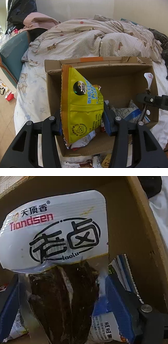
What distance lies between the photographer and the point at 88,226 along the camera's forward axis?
95 mm

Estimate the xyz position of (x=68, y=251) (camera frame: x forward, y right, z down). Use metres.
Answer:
(0.097, -0.009, -0.005)

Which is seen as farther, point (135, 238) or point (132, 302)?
point (135, 238)

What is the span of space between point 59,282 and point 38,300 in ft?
0.064

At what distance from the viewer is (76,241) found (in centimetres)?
9.5

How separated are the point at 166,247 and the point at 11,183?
47.0cm

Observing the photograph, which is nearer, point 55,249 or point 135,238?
point 55,249

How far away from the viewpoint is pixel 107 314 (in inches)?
5.72

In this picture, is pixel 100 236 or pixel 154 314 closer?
pixel 154 314

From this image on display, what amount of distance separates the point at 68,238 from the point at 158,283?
5.53 inches

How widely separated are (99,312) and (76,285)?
0.189 feet

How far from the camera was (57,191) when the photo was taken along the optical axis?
155 millimetres

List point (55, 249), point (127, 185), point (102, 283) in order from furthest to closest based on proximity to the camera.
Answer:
point (127, 185), point (102, 283), point (55, 249)

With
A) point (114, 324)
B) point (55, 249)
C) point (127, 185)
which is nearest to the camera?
point (55, 249)

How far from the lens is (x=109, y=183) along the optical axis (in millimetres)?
179

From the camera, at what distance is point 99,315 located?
14.8 cm

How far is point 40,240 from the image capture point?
0.090 meters

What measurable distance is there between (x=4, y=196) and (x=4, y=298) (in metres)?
0.086

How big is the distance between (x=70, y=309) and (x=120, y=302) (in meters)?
0.035

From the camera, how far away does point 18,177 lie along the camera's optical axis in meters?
0.400

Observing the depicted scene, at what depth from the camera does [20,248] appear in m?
0.089

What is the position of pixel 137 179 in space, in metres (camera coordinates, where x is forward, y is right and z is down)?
(0.085, 0.034, -0.047)

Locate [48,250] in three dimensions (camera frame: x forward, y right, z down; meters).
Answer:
(0.094, -0.021, -0.005)
